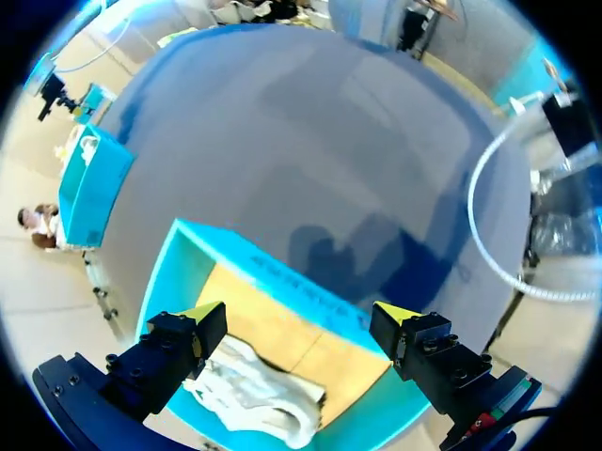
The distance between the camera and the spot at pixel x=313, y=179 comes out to 31.9 centimeters.
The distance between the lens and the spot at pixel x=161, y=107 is 40.3 centimeters.
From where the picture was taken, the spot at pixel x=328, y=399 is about 26.6 centimeters away.
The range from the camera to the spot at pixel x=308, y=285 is 26.8 centimeters.
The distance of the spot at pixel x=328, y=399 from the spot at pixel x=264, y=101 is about 60.6 centimeters.
